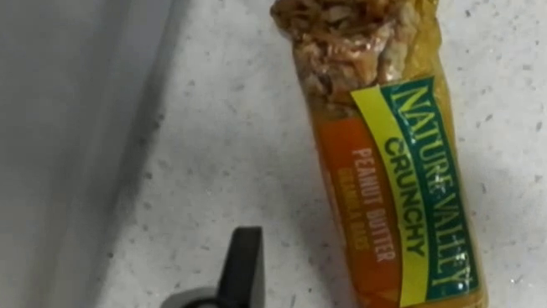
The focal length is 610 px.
### Depth of the spot at <454, 116> from the viewer? Reply in plain English.
The spot at <454, 116> sits about 19.1 cm away.

### Tell me the distance from the camera to the spot at <135, 292>. Reply in plain English.
21.5 cm.

### How far apart, point to point, are the spot at <477, 88> and the spot at <537, 91>? Reply in plain English.
Approximately 1.8 cm.

### The spot at <423, 26> further away than the spot at <287, 201>? (yes/no)
No.

